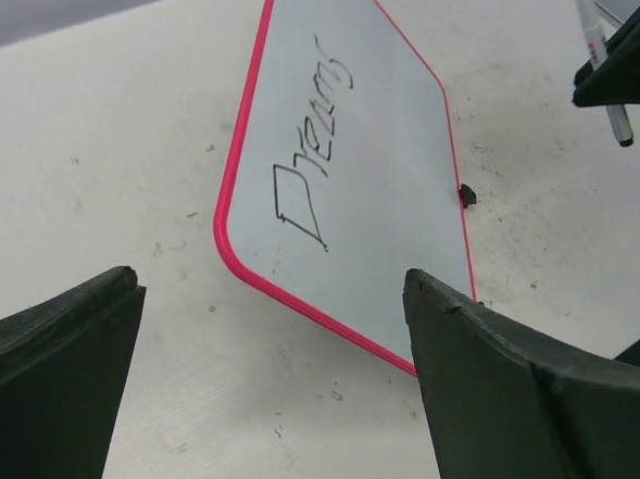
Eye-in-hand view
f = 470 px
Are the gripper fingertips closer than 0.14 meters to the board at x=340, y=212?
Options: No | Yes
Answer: No
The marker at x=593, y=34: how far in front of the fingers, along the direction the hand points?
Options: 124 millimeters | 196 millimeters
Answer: 196 millimeters
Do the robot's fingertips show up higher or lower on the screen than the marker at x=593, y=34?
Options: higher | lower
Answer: lower
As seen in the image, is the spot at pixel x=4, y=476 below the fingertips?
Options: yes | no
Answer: yes
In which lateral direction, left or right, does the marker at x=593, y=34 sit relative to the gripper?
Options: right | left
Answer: right
